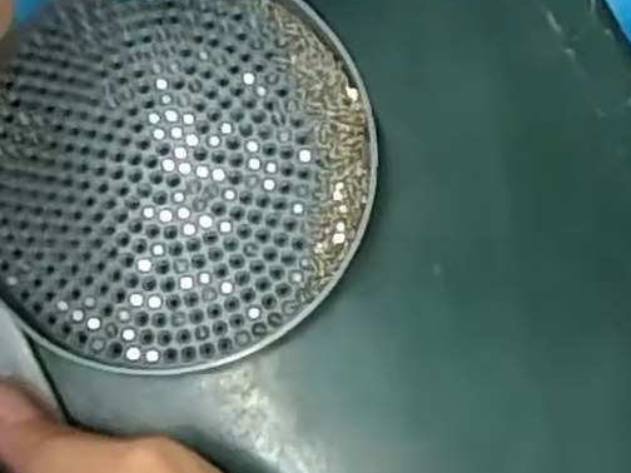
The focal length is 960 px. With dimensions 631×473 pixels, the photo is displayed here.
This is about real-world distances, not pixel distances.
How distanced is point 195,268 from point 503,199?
0.088 m

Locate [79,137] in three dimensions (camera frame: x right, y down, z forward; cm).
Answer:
(-6.6, -2.8, 26.8)

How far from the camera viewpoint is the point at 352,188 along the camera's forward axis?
10.18 inches

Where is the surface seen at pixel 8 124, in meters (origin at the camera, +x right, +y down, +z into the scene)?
(-0.086, -0.032, 0.269)

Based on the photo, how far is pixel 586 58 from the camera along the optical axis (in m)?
0.273

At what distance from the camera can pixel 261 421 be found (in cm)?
26.1

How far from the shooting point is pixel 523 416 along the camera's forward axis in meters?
0.259

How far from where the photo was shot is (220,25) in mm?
271

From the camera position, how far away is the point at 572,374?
0.857ft

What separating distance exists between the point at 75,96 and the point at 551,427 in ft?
0.524

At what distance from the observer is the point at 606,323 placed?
0.870 ft

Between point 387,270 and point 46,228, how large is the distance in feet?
0.312

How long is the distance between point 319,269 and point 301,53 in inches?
2.41

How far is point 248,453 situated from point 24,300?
0.074 m

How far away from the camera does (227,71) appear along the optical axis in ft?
0.884

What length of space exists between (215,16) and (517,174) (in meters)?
0.097

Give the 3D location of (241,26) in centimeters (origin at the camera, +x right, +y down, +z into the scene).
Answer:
(-2.1, -6.0, 27.0)

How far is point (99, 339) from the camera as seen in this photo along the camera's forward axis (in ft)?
0.851
